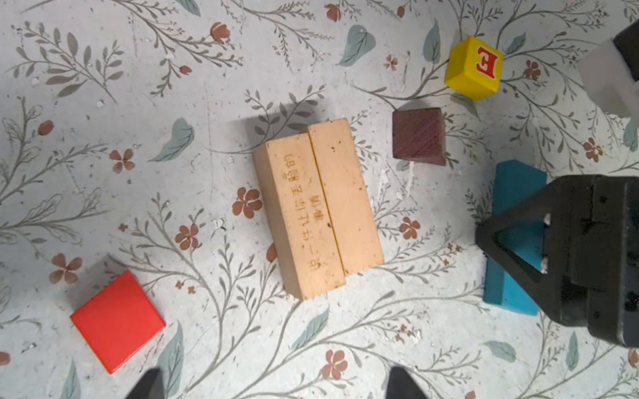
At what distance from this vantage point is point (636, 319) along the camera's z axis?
18.8 centimetres

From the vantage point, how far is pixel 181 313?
20.4 cm

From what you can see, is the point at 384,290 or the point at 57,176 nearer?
the point at 57,176

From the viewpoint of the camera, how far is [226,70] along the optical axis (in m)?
0.224

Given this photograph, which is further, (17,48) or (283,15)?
(283,15)

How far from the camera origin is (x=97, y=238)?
7.48 inches

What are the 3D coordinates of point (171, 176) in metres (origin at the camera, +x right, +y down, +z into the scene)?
(-0.079, -0.011, 0.207)

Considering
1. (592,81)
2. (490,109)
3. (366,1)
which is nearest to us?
(592,81)

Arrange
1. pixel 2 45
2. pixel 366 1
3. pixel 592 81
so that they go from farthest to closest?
pixel 366 1
pixel 592 81
pixel 2 45

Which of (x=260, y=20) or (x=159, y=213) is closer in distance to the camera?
(x=159, y=213)

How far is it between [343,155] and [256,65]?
0.240ft

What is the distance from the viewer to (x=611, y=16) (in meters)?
0.370

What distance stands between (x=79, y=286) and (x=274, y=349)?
0.336 ft

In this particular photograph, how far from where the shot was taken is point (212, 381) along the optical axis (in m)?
0.207

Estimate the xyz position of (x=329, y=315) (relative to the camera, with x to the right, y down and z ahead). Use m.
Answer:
(0.004, 0.059, 0.237)

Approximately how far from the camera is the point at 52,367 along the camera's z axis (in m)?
0.178

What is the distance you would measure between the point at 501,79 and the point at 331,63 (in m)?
0.137

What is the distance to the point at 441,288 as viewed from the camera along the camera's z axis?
0.269 m

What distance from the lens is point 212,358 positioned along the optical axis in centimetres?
20.8

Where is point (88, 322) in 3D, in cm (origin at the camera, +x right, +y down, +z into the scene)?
(-10.2, 5.0, 17.3)

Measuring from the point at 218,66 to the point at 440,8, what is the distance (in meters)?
0.171

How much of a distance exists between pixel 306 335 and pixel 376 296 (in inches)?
1.88

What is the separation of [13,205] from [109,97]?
0.066 m
